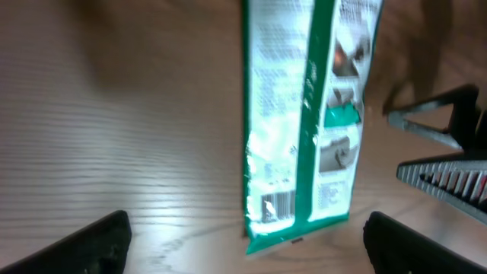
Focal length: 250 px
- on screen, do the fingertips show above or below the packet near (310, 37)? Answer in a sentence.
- The fingertips appear below the packet near (310, 37) in the photo.
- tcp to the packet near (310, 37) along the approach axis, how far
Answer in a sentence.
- Projected onto the approach axis, the distance from the fingertips to the packet near (310, 37) comes to 148 millimetres.
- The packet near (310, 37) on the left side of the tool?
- Nope.
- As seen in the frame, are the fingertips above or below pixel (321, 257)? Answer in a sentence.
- The fingertips appear above pixel (321, 257) in the frame.
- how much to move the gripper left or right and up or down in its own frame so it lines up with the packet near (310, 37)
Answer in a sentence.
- The sideways and vertical offset from the gripper's axis to the packet near (310, 37) is 54 millimetres right and 57 millimetres up.
